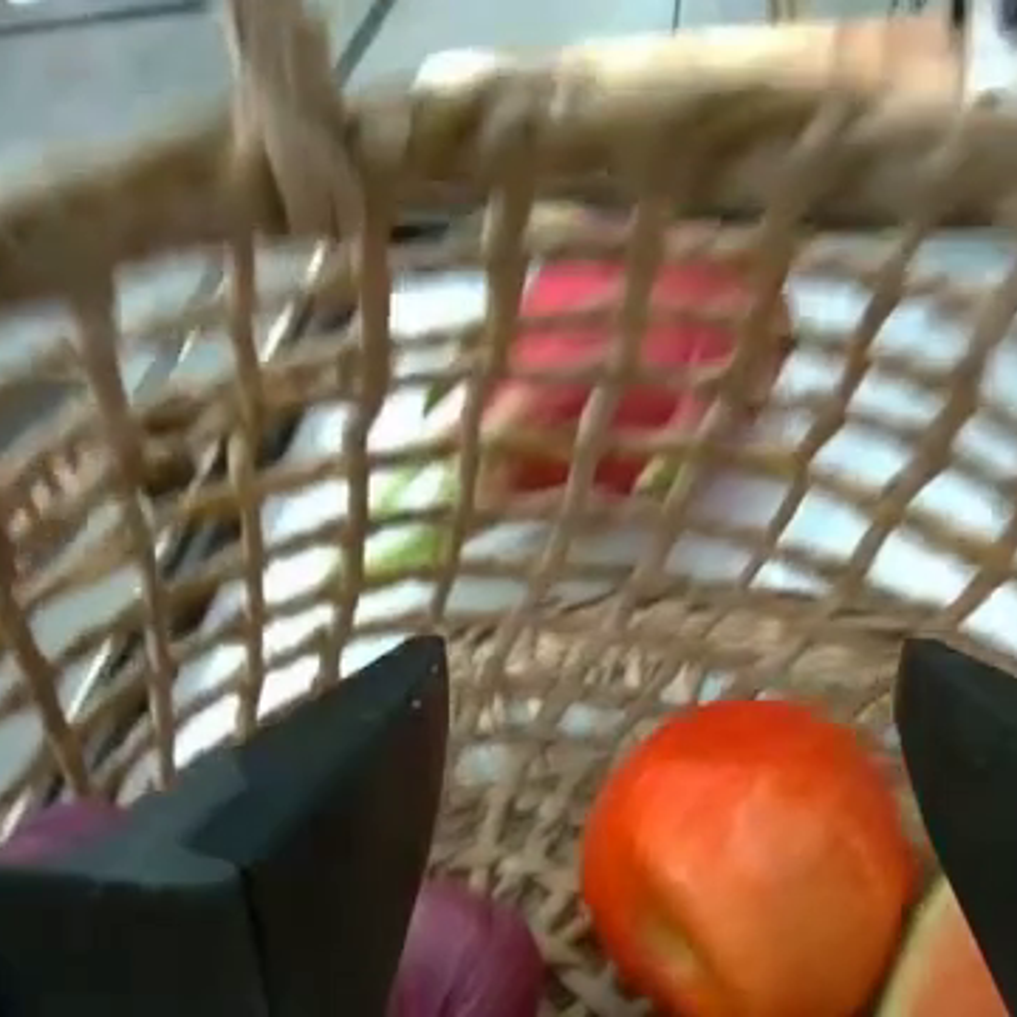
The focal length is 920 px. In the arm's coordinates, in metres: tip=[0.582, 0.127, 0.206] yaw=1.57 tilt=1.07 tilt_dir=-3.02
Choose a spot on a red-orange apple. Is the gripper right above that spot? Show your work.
Red-orange apple: at (752, 851)
Going straight down, the gripper lands at: (755, 929)
Offset right in the picture ~ 0.001 m
Offset up in the picture ~ 0.014 m
Picture right, in the arm's axes = (cos(yaw), sin(yaw)) = (cos(1.57), sin(1.57)) = (0.001, 1.000)
Picture up, in the arm's axes = (-sin(yaw), cos(yaw)) = (-1.000, 0.001)
Move = offset right * picture right + offset up * picture up = 0.001 * (0.001, 1.000) + 0.014 * (-1.000, 0.001) = (-0.014, 0.001) m
Target = tip + move = (0.582, 0.127) + (-0.014, 0.001) = (0.568, 0.128) m
Length of the move = sqrt((-0.014)**2 + 0.001**2) = 0.014 m
Lined up (within 0.02 m)? 0.014 < 0.02, so yes
